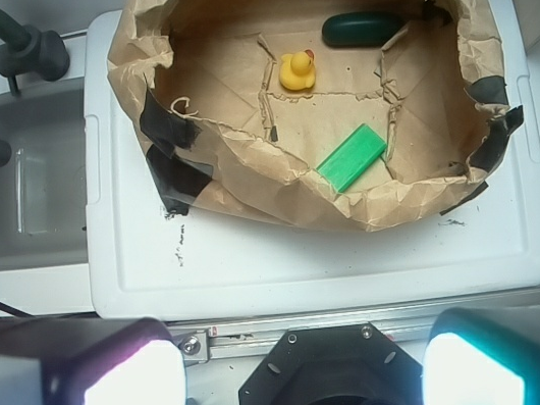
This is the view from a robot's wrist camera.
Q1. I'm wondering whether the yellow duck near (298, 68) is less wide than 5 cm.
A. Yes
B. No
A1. A

